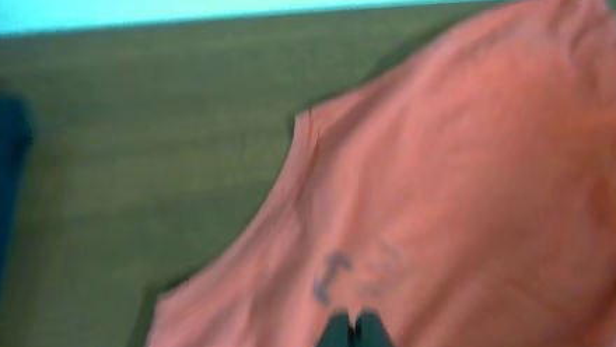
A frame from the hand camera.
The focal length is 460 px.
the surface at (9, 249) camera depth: 13.2in
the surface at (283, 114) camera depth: 15.0in
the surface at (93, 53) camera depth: 14.9in
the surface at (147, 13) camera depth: 14.9in
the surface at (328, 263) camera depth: 13.8in
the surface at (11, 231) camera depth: 13.2in
